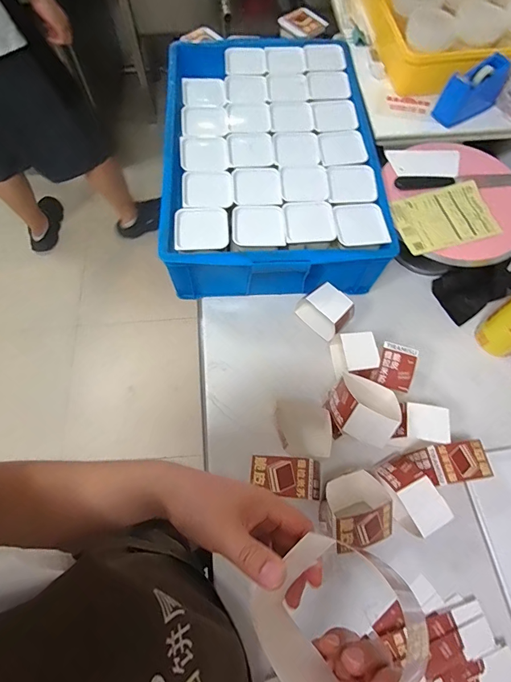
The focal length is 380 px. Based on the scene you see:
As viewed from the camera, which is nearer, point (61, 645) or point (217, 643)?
point (61, 645)

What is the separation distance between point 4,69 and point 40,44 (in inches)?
4.82

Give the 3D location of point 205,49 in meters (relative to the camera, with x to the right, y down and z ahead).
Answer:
(-0.120, -0.691, 0.891)

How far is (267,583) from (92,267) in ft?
6.022

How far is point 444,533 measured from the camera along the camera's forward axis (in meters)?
0.623

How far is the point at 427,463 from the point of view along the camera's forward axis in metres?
0.616

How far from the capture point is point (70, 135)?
133.8 centimetres

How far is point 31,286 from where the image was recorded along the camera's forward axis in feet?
6.529

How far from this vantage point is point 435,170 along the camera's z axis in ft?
2.488

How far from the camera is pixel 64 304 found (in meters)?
1.800

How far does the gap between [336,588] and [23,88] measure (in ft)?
4.960

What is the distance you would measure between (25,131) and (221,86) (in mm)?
831

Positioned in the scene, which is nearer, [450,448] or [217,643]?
[217,643]

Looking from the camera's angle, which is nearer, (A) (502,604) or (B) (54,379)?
(A) (502,604)

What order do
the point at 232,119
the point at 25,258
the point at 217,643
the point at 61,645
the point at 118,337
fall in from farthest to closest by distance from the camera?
the point at 25,258 > the point at 118,337 > the point at 232,119 > the point at 217,643 > the point at 61,645

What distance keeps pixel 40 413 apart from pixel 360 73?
5.635 feet

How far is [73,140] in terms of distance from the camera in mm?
1359

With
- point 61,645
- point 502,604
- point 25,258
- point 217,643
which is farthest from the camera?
point 25,258

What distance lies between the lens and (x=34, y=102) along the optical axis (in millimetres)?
1181

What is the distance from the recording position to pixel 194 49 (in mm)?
899

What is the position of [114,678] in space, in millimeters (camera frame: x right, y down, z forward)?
(-98, 233, 260)

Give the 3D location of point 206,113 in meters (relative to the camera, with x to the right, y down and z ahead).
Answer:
(-0.105, -0.492, 0.810)

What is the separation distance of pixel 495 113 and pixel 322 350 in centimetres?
63.4
